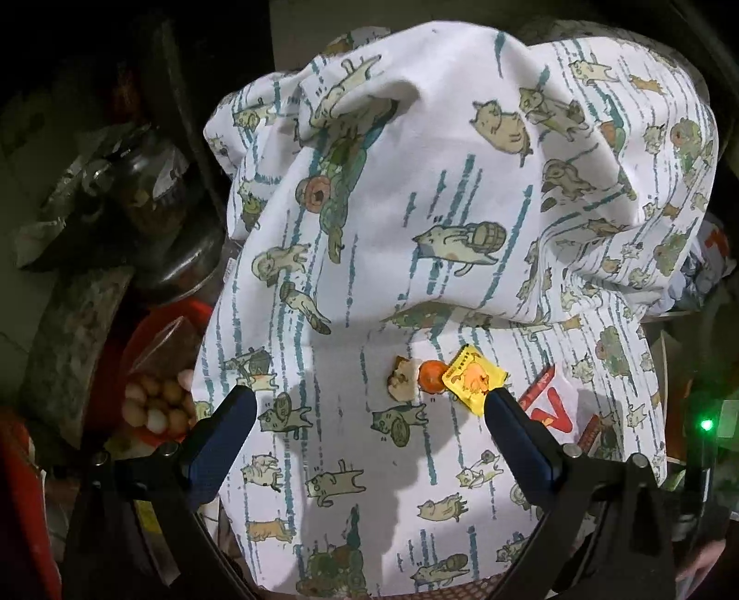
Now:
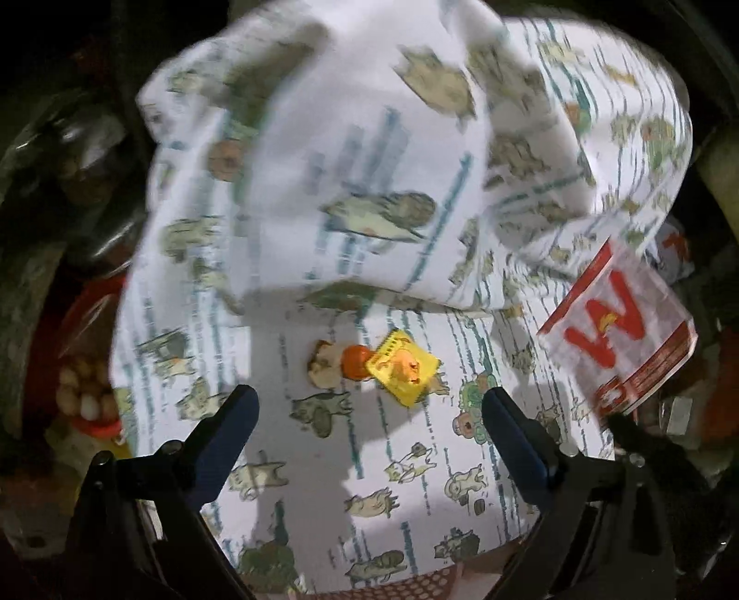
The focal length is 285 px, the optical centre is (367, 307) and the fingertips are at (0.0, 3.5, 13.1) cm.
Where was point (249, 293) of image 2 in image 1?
[342, 313]
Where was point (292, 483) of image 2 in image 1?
[368, 490]
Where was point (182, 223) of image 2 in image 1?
[276, 250]
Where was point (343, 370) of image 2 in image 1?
[420, 384]
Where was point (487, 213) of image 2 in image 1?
[545, 233]
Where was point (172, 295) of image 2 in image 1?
[261, 316]
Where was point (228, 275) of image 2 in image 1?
[315, 298]
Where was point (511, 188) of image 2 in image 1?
[564, 208]
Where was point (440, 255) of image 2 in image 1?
[509, 274]
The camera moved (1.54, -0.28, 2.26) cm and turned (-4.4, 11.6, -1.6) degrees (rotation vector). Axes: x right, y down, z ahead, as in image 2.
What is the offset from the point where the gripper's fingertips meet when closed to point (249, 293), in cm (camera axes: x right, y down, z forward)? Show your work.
In image 1: (342, 313)
Lens distortion: too large to triangulate
Estimated depth ~ 16.3 cm
Right of the camera ~ -7.2 cm
Down from the camera ~ -0.9 cm
Offset = (right, down, depth) - fingertips = (-7.2, -0.9, 16.3) - (0.0, 3.5, 13.1) = (-7.2, -4.4, 3.2) cm
If I closed now, would that point be between the fingertips? no
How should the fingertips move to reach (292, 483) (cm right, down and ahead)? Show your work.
In image 1: (368, 490)
Lens distortion: too large to triangulate
Estimated depth ~ 19.6 cm
Right of the camera ~ -6.2 cm
Down from the camera ~ 14.6 cm
Offset = (right, down, depth) - fingertips = (-6.2, 14.6, 19.6) - (0.0, 3.5, 13.1) = (-6.2, 11.1, 6.5) cm
If I closed now, would that point be between the fingertips? no
